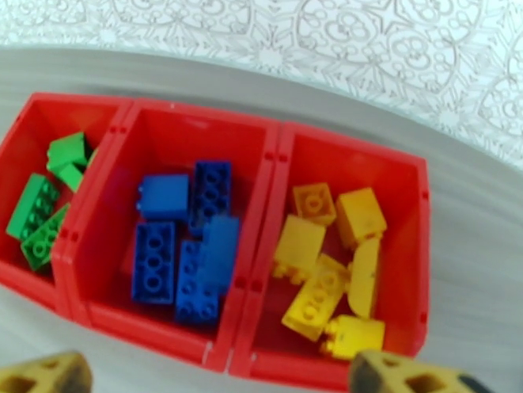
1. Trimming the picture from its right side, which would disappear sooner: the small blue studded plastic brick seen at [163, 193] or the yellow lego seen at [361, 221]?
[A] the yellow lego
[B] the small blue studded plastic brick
[A]
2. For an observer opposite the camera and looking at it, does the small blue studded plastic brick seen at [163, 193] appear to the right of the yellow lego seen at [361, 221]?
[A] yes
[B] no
[A]
